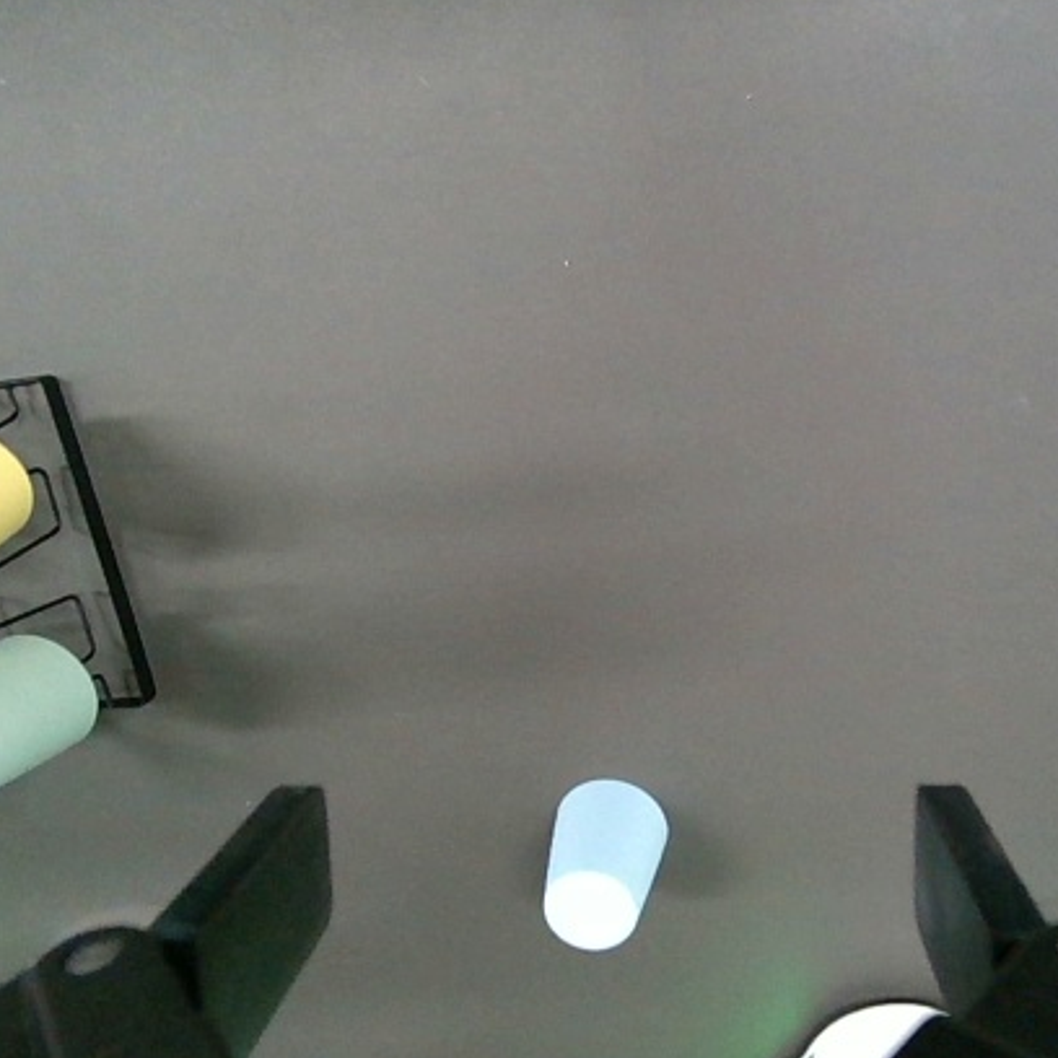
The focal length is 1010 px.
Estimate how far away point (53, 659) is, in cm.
58.8
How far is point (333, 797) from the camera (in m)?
0.696
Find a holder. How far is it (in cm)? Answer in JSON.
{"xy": [79, 522], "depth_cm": 64.7}
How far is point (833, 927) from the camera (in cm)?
69.1
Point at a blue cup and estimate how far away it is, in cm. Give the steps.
Position in the image: (608, 859)
Edges: (573, 944), (627, 782)
Apparent size = √((627 − 573)² + (944 − 782)²) = 171 px
True size ≈ 10.7 cm
Distance from the camera = focal length × true size / apparent size = 1010 × 10.7 / 171 = 63.2 cm
